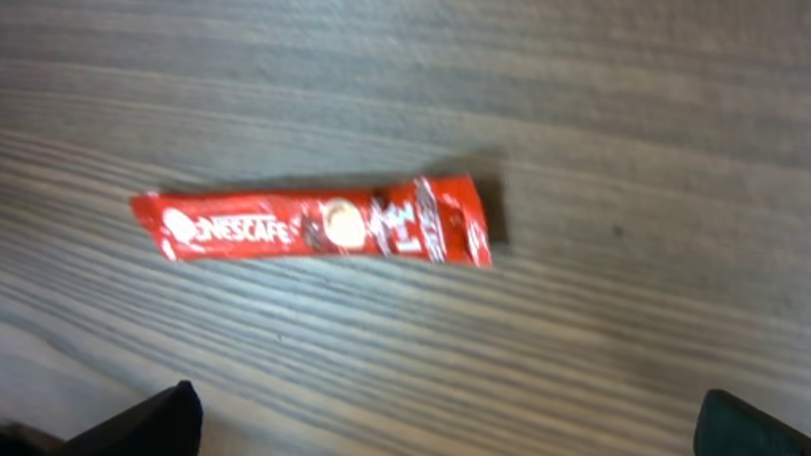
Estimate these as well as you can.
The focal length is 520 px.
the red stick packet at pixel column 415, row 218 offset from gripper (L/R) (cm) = left by 1.1
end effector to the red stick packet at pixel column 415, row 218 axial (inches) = 3.4
